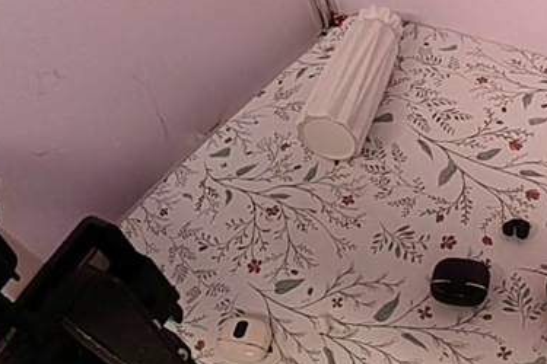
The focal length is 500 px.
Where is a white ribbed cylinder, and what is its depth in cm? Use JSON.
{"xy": [342, 105], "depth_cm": 54.4}
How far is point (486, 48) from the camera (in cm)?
64.3
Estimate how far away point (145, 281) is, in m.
0.173
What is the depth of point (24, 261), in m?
0.166
